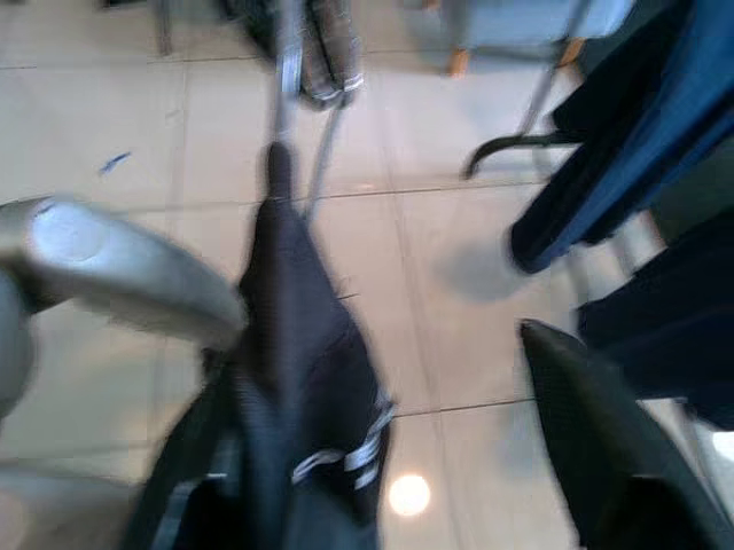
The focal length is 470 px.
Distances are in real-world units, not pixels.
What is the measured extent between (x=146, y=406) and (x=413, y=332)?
0.511 meters

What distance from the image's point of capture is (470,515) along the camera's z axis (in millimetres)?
800

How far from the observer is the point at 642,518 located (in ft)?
0.226

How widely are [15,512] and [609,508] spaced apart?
1.173 feet

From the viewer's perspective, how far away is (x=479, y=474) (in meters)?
0.827

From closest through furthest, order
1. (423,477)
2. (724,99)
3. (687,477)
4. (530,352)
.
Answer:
(687,477) → (530,352) → (724,99) → (423,477)

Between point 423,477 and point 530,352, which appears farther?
point 423,477

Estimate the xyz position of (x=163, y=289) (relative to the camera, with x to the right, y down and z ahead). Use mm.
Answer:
(-189, 20, 426)

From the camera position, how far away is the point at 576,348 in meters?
0.096

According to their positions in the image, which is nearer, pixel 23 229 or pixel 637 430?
pixel 637 430

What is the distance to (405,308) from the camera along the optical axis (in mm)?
938

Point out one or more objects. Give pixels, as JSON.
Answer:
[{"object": "black garment", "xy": [298, 378]}]

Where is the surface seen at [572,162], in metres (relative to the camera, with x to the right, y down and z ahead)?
(0.288, -0.148, 0.648)

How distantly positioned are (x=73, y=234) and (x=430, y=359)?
0.672 metres

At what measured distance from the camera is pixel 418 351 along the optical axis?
90.5cm

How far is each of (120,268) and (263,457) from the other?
0.375 metres

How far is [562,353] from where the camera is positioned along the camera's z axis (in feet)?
0.309

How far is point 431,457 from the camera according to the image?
2.739 ft
